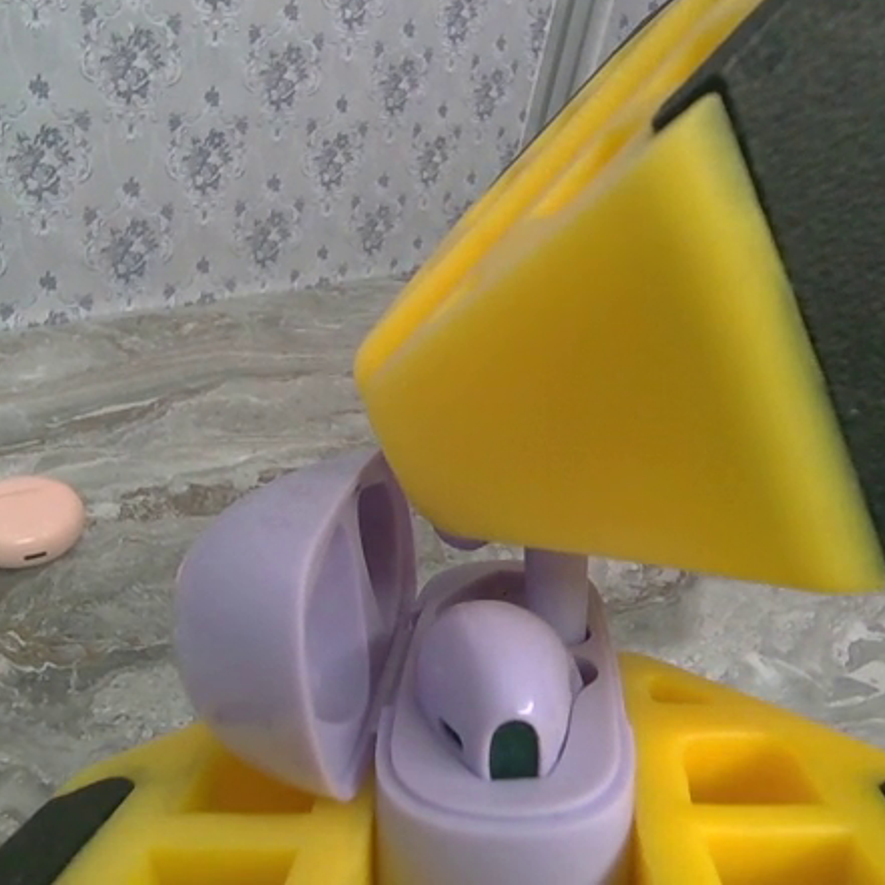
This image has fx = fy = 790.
Input: Who's farther from the camera here, the earbud at 496,679 or the pink round disc?
Output: the pink round disc
Input: How long would a straight line from the pink round disc at 21,522 to the earbud at 496,679 be? No need to be exact. Spell it out.
Output: thirty-five centimetres
Input: I'd like the distance from the camera to the lid at 296,588. No need to be exact. Spell it out.
Output: six centimetres
